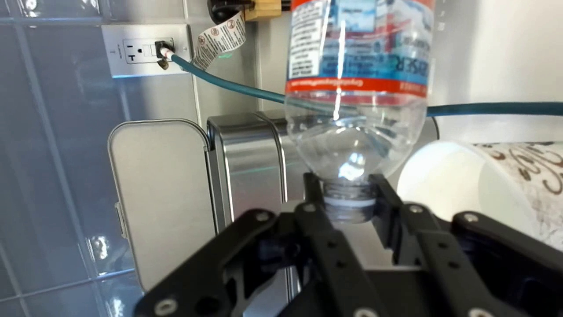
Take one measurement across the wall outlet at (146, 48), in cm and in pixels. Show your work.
Actual size ≈ 6.7 cm
Endpoints: (145, 24), (148, 75)
Apparent size = √((148 − 145)² + (75 − 24)²) = 51 px
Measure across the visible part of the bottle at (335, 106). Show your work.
Actual size ≈ 6.4 cm
Endpoints: (285, 103), (426, 113)
Apparent size = √((426 − 285)² + (113 − 103)²) = 141 px
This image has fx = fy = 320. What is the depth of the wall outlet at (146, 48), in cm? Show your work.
Distance from the camera = focal length × actual size ÷ apparent size = 320 × 6.7 ÷ 51 = 42.0 cm
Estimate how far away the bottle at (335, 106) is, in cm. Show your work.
Distance from the camera = focal length × actual size ÷ apparent size = 320 × 6.4 ÷ 141 = 14.5 cm
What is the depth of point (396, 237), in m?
0.131
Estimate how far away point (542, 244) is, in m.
0.105
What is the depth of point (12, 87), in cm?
41.7
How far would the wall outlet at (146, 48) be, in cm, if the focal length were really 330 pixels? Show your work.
Distance from the camera = focal length × actual size ÷ apparent size = 330 × 6.7 ÷ 51 = 43.4 cm
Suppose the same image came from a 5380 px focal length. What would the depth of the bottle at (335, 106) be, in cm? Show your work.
Distance from the camera = focal length × actual size ÷ apparent size = 5380 × 6.4 ÷ 141 = 244.2 cm
